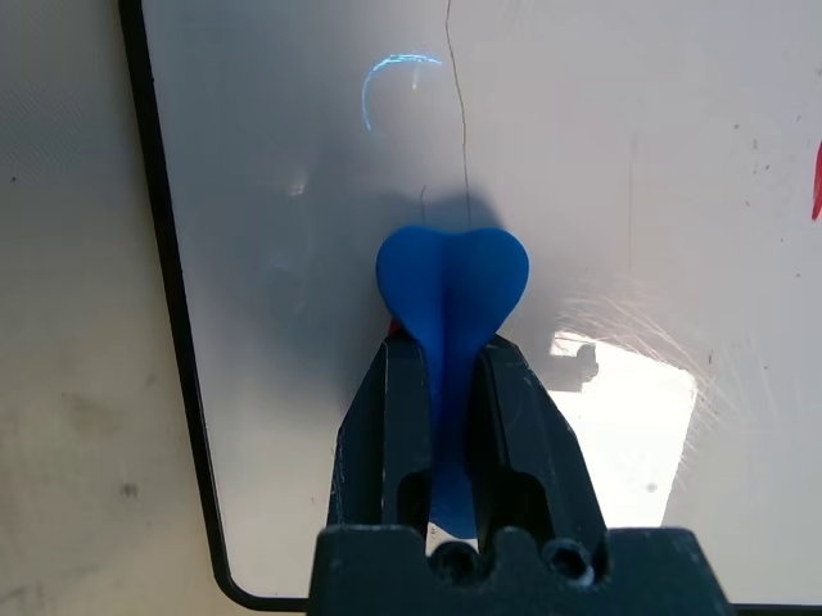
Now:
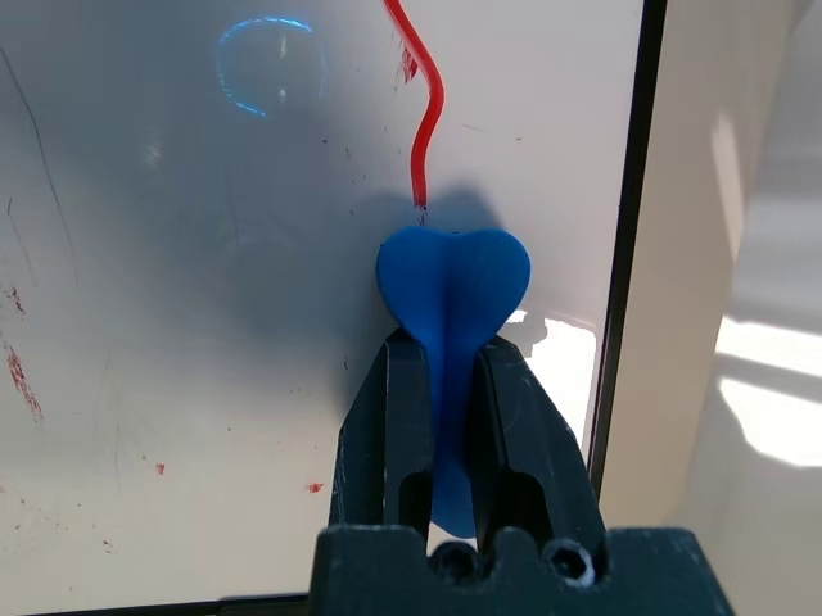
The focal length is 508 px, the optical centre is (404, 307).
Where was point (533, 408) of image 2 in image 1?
on the gripper
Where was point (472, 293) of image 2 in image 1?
moved
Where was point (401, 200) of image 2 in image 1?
moved
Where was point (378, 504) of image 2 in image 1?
on the gripper
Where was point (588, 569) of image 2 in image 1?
on the gripper
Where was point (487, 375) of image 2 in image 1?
on the gripper
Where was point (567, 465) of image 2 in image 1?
on the gripper
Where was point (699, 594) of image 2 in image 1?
on the gripper
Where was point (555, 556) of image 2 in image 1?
on the gripper
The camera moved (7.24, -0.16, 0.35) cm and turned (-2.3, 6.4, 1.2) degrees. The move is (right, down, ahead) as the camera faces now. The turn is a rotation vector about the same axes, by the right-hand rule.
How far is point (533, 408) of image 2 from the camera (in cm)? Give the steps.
In image 1: it moves with the camera, so can't triangulate
Estimated depth ≈ 9.1 cm
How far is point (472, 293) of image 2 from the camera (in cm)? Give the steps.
In image 1: it moved, so can't triangulate
Estimated depth ≈ 10.9 cm
